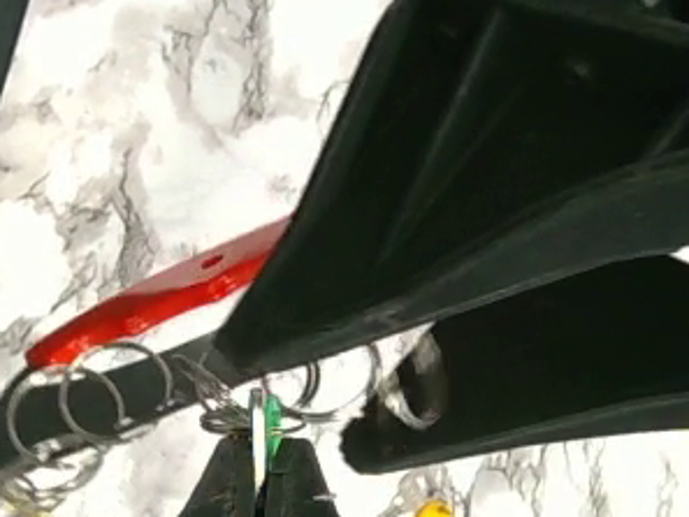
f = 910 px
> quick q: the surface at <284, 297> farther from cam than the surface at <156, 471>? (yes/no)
No.
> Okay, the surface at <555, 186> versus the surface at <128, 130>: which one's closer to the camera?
The surface at <555, 186>, it seems.
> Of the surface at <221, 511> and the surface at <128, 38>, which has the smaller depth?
It's the surface at <221, 511>.
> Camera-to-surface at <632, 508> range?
It's 57.1 cm away.
